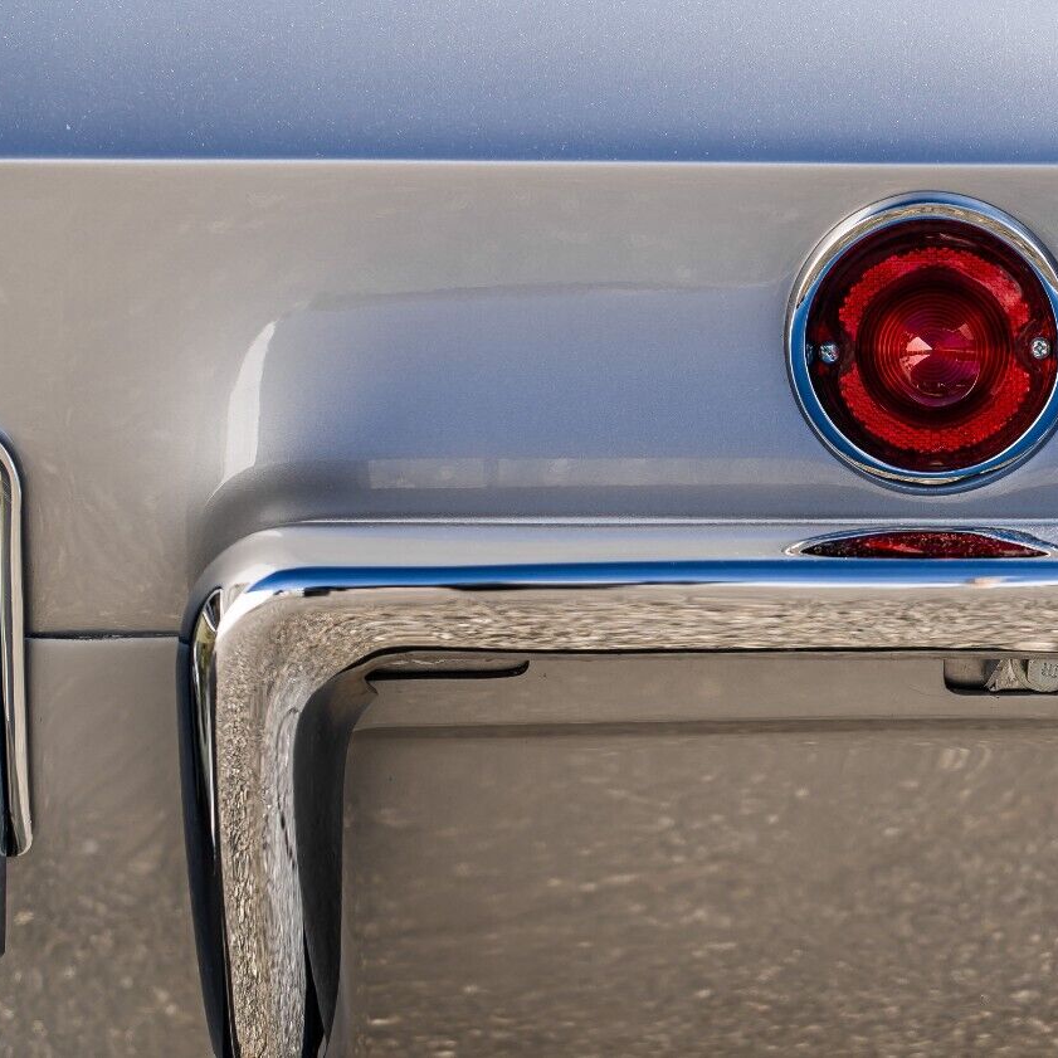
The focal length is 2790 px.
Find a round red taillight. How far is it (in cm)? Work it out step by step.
Location: (931, 341)
Edges: (879, 206), (984, 476)
Size in the image = √((984 - 879)² + (476 - 206)²) = 290 px
Actual size ≈ 12.7 cm
Distance from the camera = focal length · actual size / size in the image = 2790 · 12.7 / 290 = 122.2 cm
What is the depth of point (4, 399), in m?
1.21
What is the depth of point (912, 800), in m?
1.27
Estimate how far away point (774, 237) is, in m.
1.22
